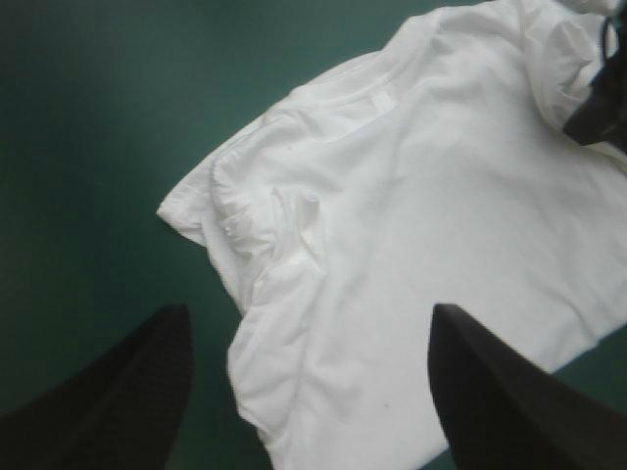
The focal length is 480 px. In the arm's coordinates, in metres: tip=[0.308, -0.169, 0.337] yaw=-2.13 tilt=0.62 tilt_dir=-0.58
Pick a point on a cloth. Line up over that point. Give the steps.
Cloth: pixel (408, 183)
Spot straight below the gripper: (308, 338)
Error right in the image ≈ 0.084 m
Error up in the image ≈ 0.121 m
Image right, in the arm's axes = (cos(yaw), sin(yaw)) = (cos(-2.13), sin(-2.13)) = (-0.531, -0.848)
Image up, in the arm's axes = (-sin(yaw), cos(yaw)) = (0.848, -0.531)
Move = error right × image right + error up × image up = 0.084 × (-0.531, -0.848) + 0.121 × (0.848, -0.531) = (0.058, -0.135) m
New position = tip + move = (0.308, -0.169) + (0.058, -0.135) = (0.366, -0.304) m
Length of the move = √(0.058² + (-0.135)²) = 0.147 m
Already lined up (within 0.02 m)? 0.147 ≥ 0.02, so no
